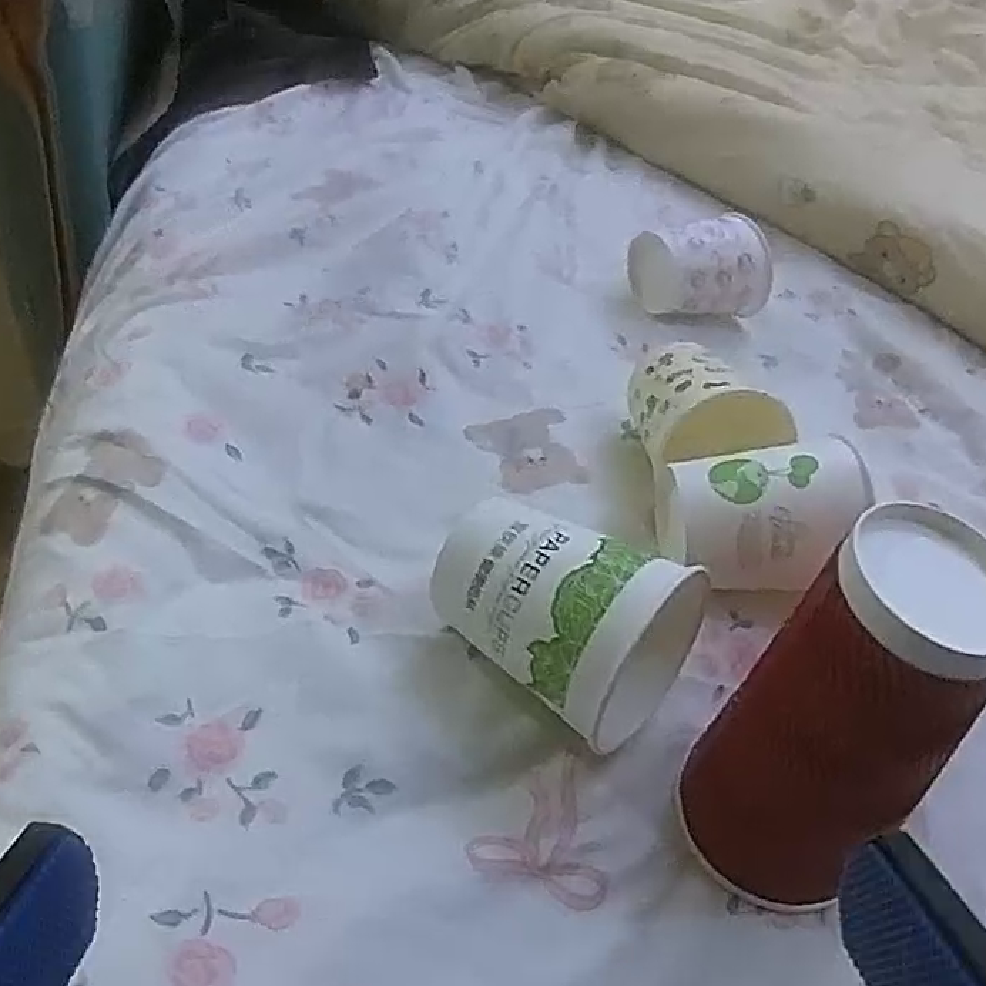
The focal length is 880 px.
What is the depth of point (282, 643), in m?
0.321
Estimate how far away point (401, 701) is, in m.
0.313
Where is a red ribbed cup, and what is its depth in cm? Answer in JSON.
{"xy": [891, 656], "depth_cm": 20.6}
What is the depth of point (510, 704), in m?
0.316
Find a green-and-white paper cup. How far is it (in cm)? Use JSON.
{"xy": [590, 624], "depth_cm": 27.2}
